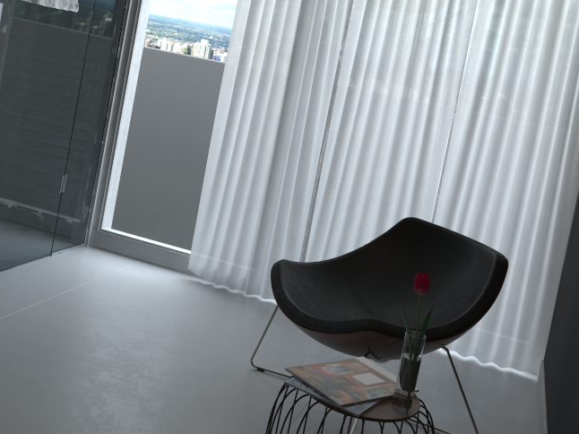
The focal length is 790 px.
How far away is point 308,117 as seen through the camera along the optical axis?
3.99 metres

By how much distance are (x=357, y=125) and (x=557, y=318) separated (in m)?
1.28

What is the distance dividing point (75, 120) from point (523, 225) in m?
2.33

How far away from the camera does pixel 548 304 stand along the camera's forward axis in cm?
383

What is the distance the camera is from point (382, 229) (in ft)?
13.1

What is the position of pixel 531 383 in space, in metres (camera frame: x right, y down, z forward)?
(1.12, 0.76, 3.83)

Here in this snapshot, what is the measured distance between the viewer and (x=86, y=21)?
396cm

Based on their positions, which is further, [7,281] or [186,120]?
[186,120]

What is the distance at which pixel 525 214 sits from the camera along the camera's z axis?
383 cm

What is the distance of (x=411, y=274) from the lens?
134 inches

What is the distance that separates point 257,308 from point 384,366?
76cm

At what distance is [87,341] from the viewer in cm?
328

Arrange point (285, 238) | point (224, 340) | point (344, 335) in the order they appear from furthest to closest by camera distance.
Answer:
point (285, 238) > point (224, 340) > point (344, 335)

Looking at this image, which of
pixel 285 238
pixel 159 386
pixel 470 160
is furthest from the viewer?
pixel 285 238

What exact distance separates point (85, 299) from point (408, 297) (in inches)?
58.3

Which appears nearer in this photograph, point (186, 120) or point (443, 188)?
point (443, 188)

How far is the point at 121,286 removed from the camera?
4.01 meters

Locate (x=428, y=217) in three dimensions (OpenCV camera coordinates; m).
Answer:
(0.68, 0.00, 3.93)

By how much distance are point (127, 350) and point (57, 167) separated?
1254 mm

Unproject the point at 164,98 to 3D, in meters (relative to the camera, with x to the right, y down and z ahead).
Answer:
(-0.70, -0.66, 4.39)

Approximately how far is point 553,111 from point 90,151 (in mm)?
2432

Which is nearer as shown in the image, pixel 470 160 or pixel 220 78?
pixel 470 160

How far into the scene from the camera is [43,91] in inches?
149
